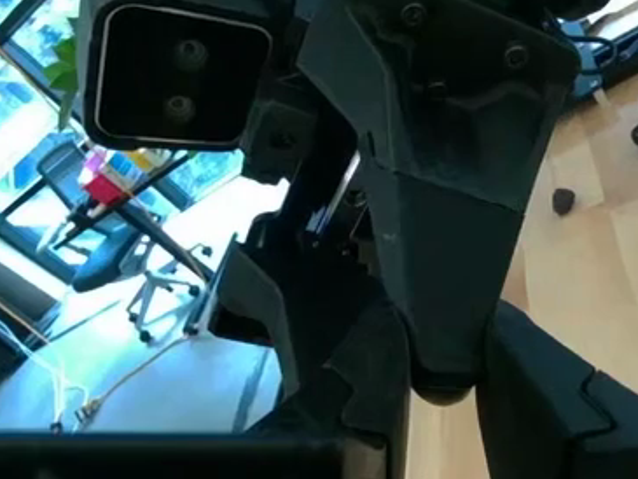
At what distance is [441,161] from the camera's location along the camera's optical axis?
103 millimetres

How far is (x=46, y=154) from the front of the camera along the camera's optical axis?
12.411ft

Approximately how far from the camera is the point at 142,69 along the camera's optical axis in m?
0.157

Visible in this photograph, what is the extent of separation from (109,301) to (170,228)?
2.315ft

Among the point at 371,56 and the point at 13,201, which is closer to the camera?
the point at 371,56

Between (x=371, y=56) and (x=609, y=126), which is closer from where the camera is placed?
(x=371, y=56)

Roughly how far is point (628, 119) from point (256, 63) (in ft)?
1.838

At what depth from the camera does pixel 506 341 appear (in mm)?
81

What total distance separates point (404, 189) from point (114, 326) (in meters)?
4.355

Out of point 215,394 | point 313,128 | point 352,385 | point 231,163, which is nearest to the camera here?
point 352,385

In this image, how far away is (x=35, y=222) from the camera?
461.3 centimetres

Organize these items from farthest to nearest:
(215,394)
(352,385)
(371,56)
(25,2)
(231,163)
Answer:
(231,163) → (25,2) → (215,394) → (371,56) → (352,385)

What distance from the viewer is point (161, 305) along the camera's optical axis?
150.34 inches

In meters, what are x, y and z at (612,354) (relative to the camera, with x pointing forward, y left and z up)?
(0.424, -0.233, -0.091)

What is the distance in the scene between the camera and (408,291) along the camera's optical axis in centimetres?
9.4

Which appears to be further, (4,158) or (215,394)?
(4,158)

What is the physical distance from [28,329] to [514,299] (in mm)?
4844

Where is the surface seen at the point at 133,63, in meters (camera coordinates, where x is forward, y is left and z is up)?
(0.156, 0.048, 0.047)

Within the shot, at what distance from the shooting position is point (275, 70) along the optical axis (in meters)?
0.167

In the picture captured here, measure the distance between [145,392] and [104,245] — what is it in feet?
3.567

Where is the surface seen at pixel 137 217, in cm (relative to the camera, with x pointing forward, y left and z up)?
(324.7, 98.0, 12.2)

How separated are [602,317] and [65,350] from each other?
4.672 metres

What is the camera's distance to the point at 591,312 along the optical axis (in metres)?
0.464
